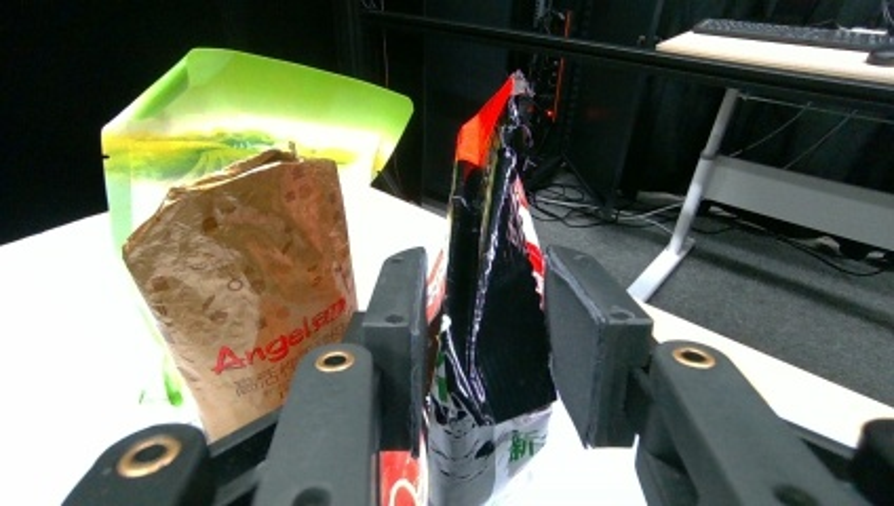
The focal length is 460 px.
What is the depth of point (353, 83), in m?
0.256
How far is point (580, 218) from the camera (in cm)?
184.0
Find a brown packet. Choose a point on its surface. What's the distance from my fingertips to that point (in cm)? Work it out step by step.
Where the fingertips would meet: at (482, 288), depth ~ 11.2 cm
Brown packet: at (237, 256), depth ~ 17.7 cm
Ahead = object depth - fingertip depth = 17.7 - 11.2 = 6.5 cm
Right of the fingertips ~ -9.0 cm
Down from the fingertips ~ -0.8 cm
Distance = sqrt(ahead**2 + right**2 + down**2) = sqrt(6.5**2 + (-9.0)**2 + (-0.8)**2) = 11.1 cm
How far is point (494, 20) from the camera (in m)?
1.386
